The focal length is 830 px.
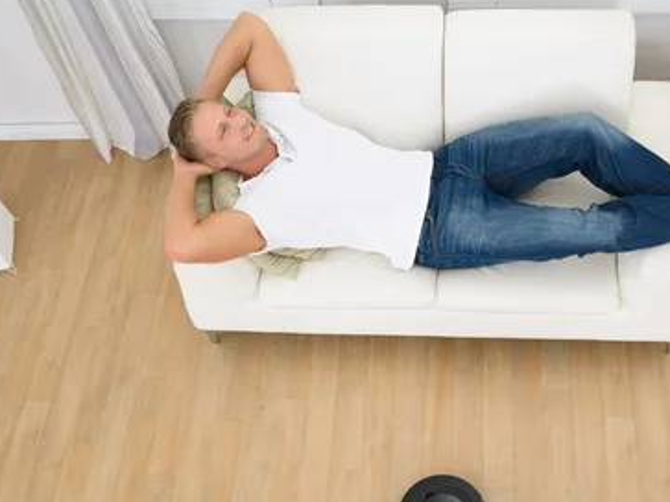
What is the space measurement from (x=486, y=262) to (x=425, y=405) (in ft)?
1.61

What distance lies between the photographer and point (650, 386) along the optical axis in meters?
2.33

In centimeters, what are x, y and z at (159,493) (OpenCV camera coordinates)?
(-49, 68, 236)

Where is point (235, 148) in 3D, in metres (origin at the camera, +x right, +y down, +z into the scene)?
(-0.24, -0.25, 2.07)

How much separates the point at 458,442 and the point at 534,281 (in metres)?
0.51

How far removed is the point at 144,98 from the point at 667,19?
1.70m

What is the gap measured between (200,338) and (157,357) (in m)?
0.14

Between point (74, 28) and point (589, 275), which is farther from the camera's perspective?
point (74, 28)

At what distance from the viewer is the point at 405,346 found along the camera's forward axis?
252 cm

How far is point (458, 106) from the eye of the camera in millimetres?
2321

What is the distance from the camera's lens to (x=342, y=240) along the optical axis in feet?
7.23

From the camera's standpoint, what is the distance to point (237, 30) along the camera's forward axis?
7.43ft

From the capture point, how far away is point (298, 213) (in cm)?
215

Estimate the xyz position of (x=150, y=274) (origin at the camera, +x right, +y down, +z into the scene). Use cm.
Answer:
(-60, 8, 280)

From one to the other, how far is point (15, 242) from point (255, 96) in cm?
116

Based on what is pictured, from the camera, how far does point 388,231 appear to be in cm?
218

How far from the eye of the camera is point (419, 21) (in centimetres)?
225

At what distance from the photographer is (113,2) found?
262cm

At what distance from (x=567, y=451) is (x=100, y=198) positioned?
181 centimetres

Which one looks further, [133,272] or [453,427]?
[133,272]

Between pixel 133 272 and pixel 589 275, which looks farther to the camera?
pixel 133 272
